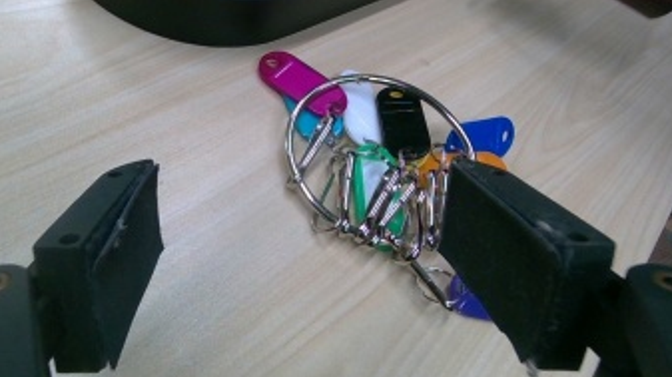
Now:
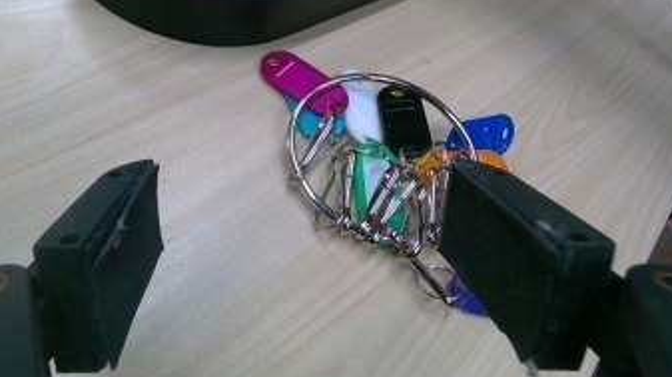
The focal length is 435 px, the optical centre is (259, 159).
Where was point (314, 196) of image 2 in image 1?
[312, 198]
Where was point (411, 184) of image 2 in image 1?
[411, 186]
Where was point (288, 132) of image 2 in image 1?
[286, 134]
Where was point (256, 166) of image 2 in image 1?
[254, 168]
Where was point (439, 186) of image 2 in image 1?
[438, 188]
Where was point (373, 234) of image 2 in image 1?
[372, 237]
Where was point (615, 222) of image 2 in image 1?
[614, 224]
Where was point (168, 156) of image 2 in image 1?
[165, 157]
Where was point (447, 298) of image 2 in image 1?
[446, 302]
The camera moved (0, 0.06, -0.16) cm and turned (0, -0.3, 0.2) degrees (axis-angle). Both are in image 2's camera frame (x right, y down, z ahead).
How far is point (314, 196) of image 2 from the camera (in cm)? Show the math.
Match in image 1: (312, 198)
Lens distortion: small
With the camera's turn undone = (312, 198) rotated by (0, 0.3, -0.2) degrees = (314, 198)
Disparity in y = 198 - 196 = 2 px, too small to triangulate
Estimated depth ≈ 17.6 cm
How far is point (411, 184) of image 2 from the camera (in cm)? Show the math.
Match in image 1: (411, 186)
Lens distortion: small
With the camera's turn undone = (411, 186) rotated by (0, 0.3, -0.2) degrees = (414, 186)
Disparity in x = 414 - 411 = 3 px, too small to triangulate
Estimated depth ≈ 18.6 cm
